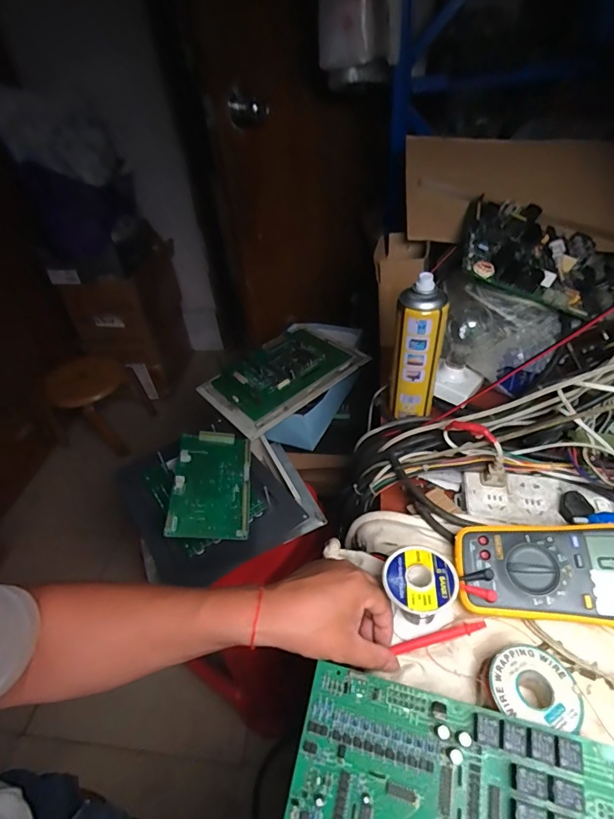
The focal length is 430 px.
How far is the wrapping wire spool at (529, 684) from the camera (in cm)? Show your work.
Endpoints: (489, 690), (579, 690)
Physical size: about 7.5 cm
Size in pixels = 579 - 489 = 90 px
Distance = focal length * physical size / size in pixels = 430 * 7.5 / 90 = 35.8 cm
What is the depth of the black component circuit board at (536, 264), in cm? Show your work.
Endpoints: (462, 228), (599, 280)
Physical size: about 22.8 cm
Size in pixels = sqrt((599 - 462)^2 + (280 - 228)^2) = 147 px
Distance = focal length * physical size / size in pixels = 430 * 22.8 / 147 = 66.7 cm
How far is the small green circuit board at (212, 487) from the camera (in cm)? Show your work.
Endpoints: (207, 432), (207, 540)
Physical size: about 17.4 cm
Size in pixels = 540 - 432 = 108 px
Distance = focal length * physical size / size in pixels = 430 * 17.4 / 108 = 69.3 cm
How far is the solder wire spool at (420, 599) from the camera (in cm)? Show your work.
Endpoints: (412, 546), (412, 638)
Physical size: about 8.9 cm
Size in pixels = 638 - 546 = 92 px
Distance = focal length * physical size / size in pixels = 430 * 8.9 / 92 = 41.6 cm
